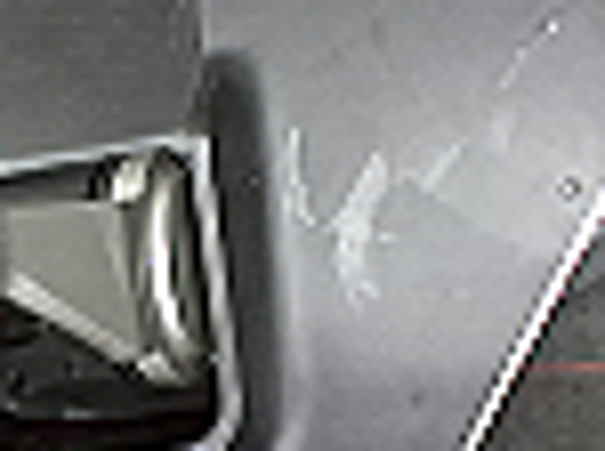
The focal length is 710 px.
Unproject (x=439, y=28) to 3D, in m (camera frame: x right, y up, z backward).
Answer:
(0.071, 0.105, -0.400)

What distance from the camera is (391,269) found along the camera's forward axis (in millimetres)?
392

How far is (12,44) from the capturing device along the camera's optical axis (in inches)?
18.73

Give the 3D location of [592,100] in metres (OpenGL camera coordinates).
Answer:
(0.143, 0.062, -0.386)

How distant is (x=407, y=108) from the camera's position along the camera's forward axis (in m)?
0.399

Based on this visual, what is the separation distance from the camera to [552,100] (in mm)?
389

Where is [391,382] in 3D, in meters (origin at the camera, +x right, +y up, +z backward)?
(0.046, -0.085, -0.387)

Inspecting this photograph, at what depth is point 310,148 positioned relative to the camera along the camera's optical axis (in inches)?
15.89

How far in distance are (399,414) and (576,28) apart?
0.716 feet

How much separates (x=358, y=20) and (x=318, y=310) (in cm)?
16.2

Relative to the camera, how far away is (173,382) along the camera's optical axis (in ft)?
1.151

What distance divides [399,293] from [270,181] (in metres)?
0.094

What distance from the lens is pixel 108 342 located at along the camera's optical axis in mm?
305

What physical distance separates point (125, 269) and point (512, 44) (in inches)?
9.15

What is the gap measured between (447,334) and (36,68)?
0.318 metres

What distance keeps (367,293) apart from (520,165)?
4.01 inches

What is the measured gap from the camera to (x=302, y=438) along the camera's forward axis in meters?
0.390

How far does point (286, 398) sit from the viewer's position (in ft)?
1.288
